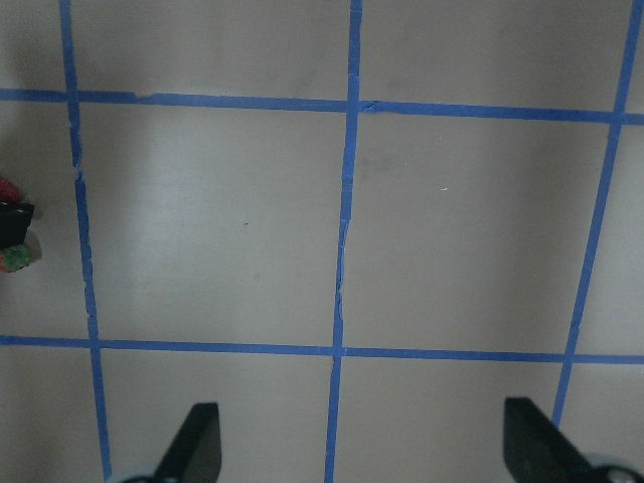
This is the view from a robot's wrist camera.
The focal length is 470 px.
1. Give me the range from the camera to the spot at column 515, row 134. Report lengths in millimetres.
419
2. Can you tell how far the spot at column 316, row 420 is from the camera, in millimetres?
495
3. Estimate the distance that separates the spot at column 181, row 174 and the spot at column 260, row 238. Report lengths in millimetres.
92
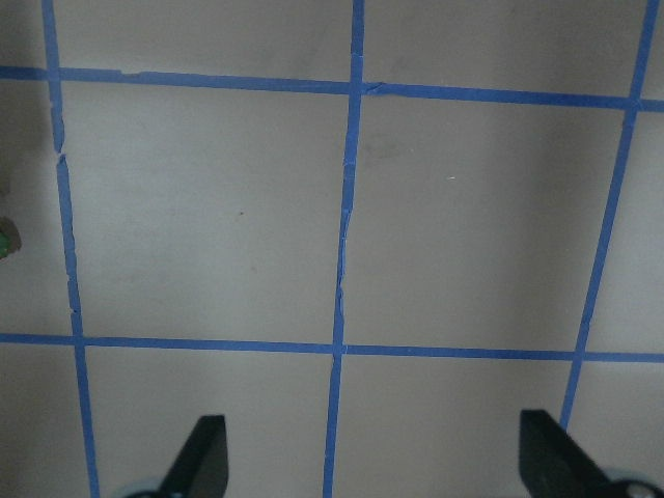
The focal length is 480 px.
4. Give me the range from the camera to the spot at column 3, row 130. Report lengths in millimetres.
397
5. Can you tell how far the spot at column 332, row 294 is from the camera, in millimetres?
448
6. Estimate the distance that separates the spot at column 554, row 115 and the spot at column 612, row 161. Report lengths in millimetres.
69
